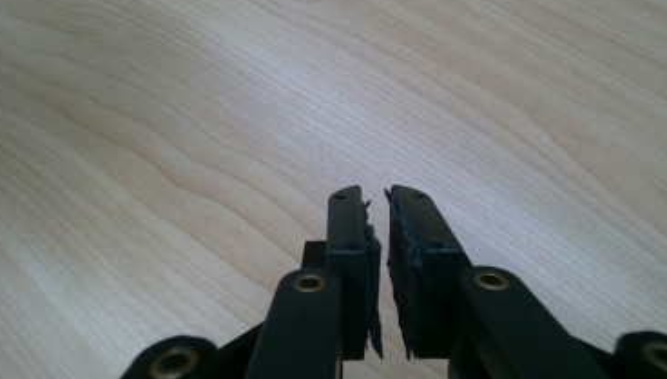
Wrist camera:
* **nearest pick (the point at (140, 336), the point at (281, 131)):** the point at (140, 336)
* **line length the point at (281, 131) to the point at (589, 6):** 0.179 meters
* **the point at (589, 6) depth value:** 0.208 meters
